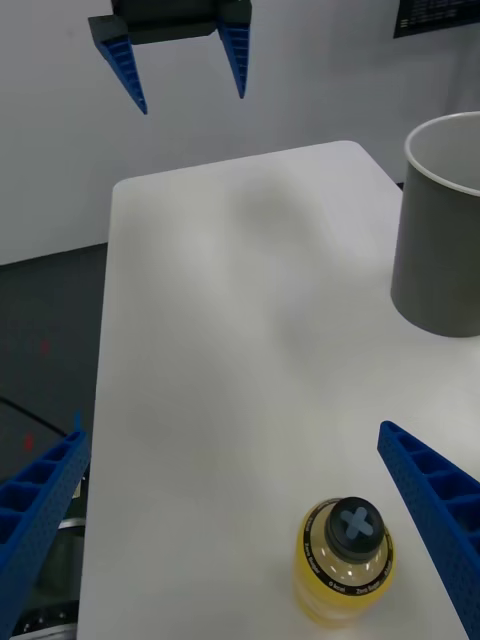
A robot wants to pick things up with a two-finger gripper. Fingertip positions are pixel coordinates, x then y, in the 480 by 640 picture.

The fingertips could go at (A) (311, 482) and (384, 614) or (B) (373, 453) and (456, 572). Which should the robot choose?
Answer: A

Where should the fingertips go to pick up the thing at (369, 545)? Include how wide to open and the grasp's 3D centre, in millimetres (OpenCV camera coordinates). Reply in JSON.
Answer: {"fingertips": [[290, 515], [408, 581]], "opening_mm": 72, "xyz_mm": [66, 133, 232]}

